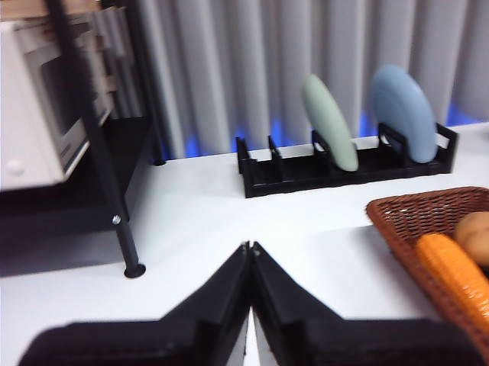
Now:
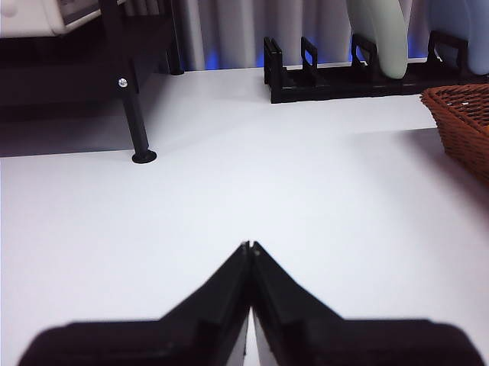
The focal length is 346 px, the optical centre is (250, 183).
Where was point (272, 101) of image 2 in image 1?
[246, 196]
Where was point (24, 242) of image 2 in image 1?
out of view
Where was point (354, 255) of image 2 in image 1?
out of view
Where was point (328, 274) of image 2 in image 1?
out of view
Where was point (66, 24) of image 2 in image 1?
[65, 173]
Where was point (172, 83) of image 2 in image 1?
[154, 176]
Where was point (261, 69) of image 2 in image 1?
[235, 155]
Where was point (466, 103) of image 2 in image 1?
[404, 210]
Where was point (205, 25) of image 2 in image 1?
[182, 120]
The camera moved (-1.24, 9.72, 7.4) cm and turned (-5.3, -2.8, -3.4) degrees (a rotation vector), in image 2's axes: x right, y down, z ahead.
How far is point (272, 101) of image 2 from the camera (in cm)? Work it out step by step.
In image 1: (246, 196)
Lens distortion: small
With the camera's turn undone = (246, 196) rotated by (5.3, 2.8, 3.4) degrees = (263, 164)
Disparity in y = 164 - 101 = 63 px
Pixels from centre = 164 - 183 = -19 px
Depth = (focal length × move down - pixels from centre × move ahead) / disparity = (346 × 9.72 - (-19) × 7.4) / 63 = (3363.12 - (-140.6)) / 63 = 3503.72 / 63 = 55.6 cm
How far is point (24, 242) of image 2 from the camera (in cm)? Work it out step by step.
In image 1: out of view, so can't triangulate
Estimated depth ≈ 29.6 cm
